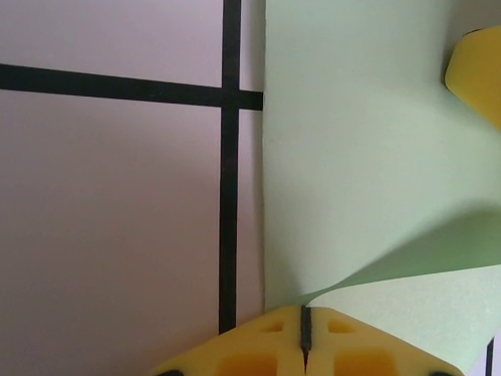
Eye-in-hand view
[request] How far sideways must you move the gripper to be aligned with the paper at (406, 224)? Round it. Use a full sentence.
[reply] Measured sideways from the fingers, the position of the paper at (406, 224) is 0.03 m to the right.
